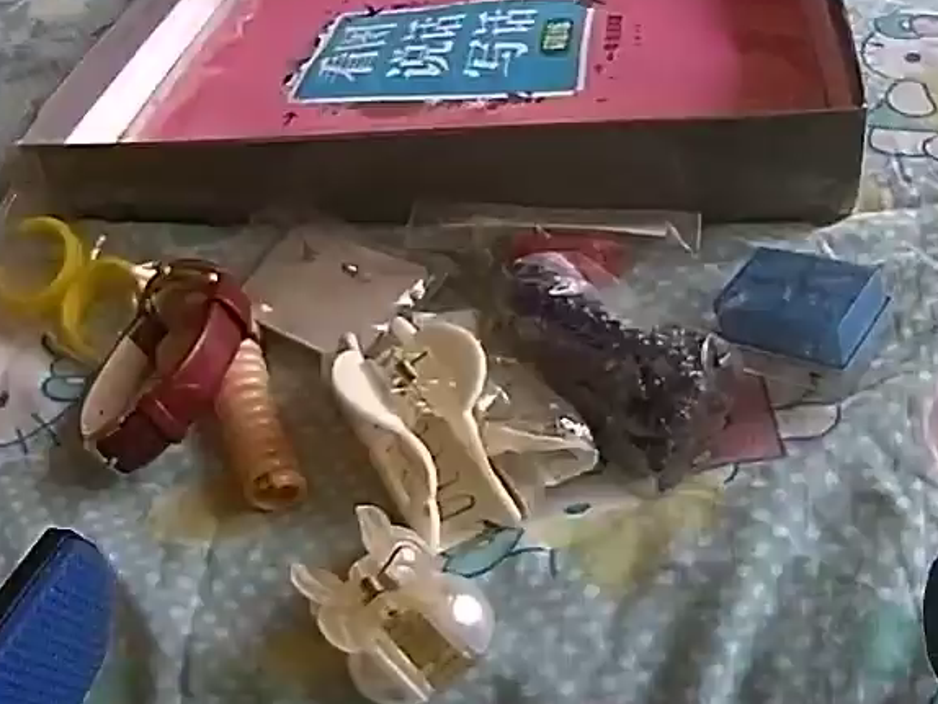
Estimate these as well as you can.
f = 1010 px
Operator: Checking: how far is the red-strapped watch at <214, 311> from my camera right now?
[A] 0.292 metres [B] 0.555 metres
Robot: [A] 0.292 metres
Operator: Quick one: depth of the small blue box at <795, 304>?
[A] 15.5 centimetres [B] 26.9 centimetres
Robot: [B] 26.9 centimetres
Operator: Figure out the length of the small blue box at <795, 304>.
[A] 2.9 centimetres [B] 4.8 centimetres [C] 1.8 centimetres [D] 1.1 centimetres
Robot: [B] 4.8 centimetres
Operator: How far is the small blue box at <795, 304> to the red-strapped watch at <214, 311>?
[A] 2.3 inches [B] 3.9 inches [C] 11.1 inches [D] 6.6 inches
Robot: [D] 6.6 inches
